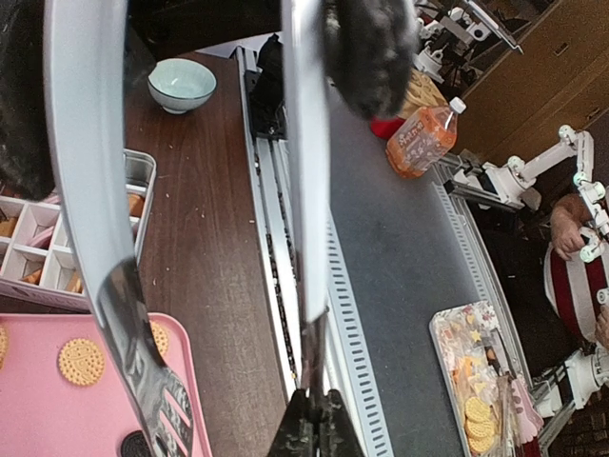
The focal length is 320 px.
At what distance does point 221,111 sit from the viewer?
20.02 inches

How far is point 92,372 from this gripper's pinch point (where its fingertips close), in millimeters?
270

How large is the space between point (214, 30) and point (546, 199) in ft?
9.041

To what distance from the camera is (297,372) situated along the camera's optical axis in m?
0.349

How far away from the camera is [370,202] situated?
57.0 cm

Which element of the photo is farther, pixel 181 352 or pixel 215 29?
pixel 181 352

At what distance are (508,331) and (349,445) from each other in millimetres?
706

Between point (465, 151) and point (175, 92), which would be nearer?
point (175, 92)

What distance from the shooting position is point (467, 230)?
70.5cm

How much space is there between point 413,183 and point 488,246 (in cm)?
26.9

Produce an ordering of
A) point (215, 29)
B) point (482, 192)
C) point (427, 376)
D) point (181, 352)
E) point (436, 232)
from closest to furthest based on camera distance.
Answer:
point (215, 29) → point (181, 352) → point (427, 376) → point (436, 232) → point (482, 192)

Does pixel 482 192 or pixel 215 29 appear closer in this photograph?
pixel 215 29

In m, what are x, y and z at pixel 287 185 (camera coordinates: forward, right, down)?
(0.496, -0.040, -0.083)

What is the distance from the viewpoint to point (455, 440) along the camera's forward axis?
0.400 m

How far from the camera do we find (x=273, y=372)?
0.342m

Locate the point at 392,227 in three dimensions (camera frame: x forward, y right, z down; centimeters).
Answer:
(56.7, 14.3, -2.0)

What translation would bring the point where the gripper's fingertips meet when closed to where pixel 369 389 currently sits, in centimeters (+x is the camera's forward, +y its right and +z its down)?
(29.1, 7.2, 14.6)

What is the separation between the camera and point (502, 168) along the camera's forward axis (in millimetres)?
871

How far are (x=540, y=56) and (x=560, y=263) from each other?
215.9 centimetres

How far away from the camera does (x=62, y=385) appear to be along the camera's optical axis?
222 millimetres

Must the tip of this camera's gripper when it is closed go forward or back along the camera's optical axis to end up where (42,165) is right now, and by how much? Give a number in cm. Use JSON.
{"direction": "back", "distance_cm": 5.7}

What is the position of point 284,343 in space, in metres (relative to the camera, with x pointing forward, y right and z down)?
(0.368, -0.034, 0.125)

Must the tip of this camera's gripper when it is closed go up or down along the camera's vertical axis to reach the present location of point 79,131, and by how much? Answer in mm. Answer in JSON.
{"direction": "up", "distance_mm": 70}

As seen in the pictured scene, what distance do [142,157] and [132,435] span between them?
30.1cm

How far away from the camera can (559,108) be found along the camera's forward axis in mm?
1765

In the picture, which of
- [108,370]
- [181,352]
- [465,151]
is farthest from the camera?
[465,151]

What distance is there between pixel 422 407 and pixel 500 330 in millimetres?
256
